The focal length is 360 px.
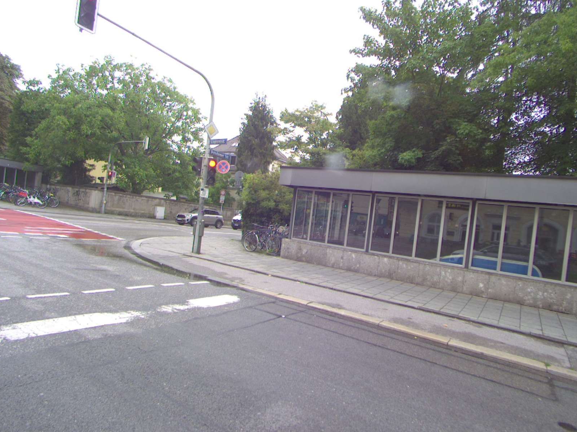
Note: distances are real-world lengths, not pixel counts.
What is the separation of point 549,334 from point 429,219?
7.73 meters

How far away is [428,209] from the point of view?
44.4 feet

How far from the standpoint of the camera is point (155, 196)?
38.8m

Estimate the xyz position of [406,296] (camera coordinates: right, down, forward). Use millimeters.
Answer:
(2750, 1801, 8055)

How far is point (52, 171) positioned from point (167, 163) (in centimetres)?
1080

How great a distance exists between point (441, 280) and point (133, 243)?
407 inches

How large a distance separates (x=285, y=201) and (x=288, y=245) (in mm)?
5375

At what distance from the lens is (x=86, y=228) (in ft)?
53.8

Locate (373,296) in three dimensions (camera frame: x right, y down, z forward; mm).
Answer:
(1889, 1730, 7767)

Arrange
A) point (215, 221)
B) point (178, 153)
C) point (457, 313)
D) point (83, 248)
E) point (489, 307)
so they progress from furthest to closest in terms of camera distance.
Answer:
point (178, 153) → point (215, 221) → point (83, 248) → point (489, 307) → point (457, 313)

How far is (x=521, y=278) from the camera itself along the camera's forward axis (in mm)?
8360

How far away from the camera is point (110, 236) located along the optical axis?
14.3m

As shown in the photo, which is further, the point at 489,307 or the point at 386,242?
the point at 386,242

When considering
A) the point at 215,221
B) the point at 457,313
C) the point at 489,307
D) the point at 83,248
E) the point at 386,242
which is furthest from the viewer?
the point at 215,221

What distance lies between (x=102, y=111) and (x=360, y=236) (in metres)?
21.6

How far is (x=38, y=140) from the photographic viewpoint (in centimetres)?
2973

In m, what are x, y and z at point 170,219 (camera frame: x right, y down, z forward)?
(-11.05, 0.33, 34.22)

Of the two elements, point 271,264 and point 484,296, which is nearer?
point 484,296

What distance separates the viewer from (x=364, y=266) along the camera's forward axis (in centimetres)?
1070

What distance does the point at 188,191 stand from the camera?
34121mm

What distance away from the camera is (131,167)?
30867mm

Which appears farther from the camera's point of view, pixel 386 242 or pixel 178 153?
pixel 178 153

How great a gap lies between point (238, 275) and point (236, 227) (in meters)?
25.4
